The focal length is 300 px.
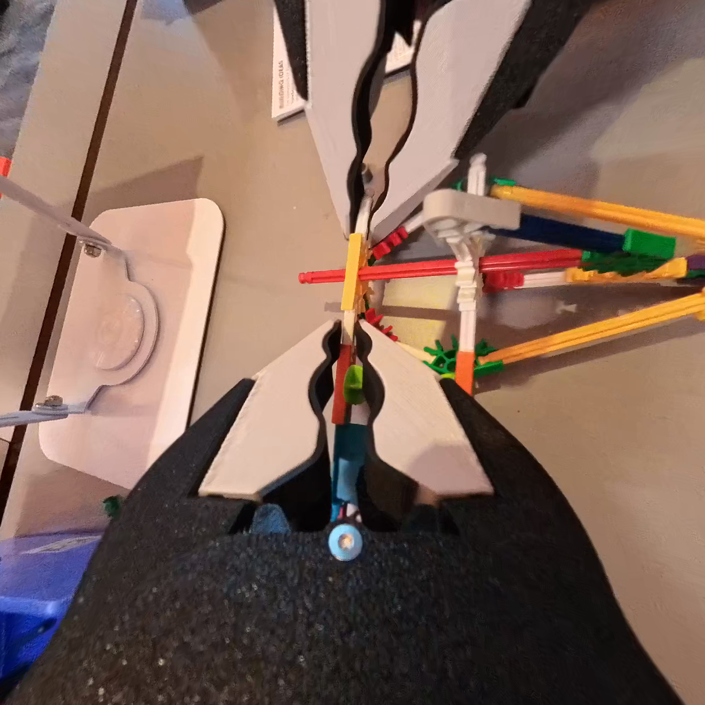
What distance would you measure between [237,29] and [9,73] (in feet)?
12.740

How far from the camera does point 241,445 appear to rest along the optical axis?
7.3cm

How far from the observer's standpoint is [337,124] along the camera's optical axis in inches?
4.50

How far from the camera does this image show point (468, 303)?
0.396 ft

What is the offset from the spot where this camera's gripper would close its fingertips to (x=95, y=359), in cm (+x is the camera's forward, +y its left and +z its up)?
(8.7, 20.8, -2.1)

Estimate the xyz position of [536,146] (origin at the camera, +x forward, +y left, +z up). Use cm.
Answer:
(15.7, -9.8, 10.9)

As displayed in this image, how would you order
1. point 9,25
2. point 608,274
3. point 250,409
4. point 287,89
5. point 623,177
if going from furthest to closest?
point 9,25, point 287,89, point 623,177, point 608,274, point 250,409

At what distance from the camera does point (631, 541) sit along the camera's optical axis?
0.122 meters

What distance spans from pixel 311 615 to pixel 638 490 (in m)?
0.151

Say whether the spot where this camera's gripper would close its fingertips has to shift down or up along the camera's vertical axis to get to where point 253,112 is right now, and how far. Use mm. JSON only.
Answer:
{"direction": "up", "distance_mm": 174}

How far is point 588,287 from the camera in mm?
140

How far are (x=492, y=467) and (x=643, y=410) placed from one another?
0.362 ft

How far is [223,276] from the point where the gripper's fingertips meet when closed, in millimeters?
125

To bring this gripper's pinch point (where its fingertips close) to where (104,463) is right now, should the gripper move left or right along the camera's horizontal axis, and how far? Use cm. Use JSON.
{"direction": "left", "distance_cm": 19.3}

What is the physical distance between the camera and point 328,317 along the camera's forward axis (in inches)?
7.32

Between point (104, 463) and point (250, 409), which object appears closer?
point (250, 409)

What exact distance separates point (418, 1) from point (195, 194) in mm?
204

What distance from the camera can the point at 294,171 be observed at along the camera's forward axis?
0.211 meters

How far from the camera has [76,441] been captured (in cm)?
24.3

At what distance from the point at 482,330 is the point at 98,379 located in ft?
0.945

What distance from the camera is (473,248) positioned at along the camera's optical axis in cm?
11.2

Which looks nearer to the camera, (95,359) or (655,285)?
(655,285)

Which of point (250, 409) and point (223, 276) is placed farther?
point (223, 276)

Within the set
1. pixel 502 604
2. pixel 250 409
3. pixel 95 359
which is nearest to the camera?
pixel 502 604

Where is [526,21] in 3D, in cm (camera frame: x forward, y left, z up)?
(8.0, -4.7, 9.0)

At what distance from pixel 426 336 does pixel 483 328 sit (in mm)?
29

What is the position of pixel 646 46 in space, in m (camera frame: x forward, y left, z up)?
(0.146, -0.145, 0.151)
